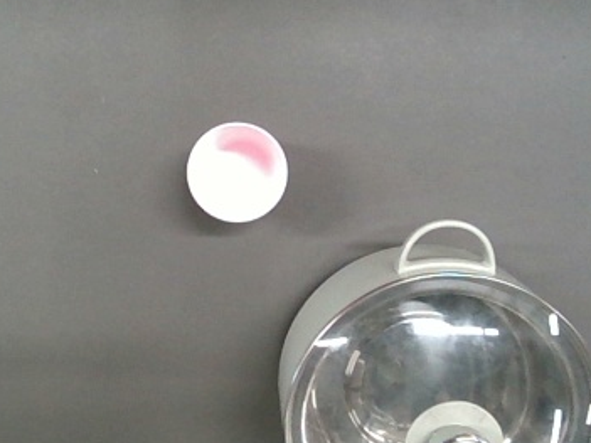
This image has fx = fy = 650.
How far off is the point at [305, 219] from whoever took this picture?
around 59.4 cm

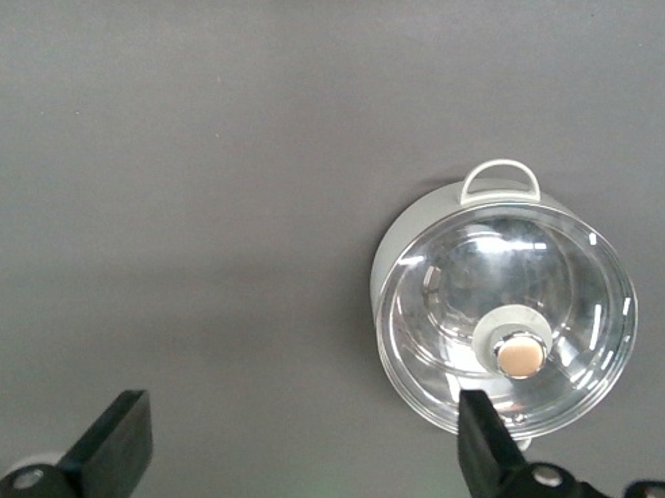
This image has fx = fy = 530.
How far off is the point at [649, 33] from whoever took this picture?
around 53.5 cm

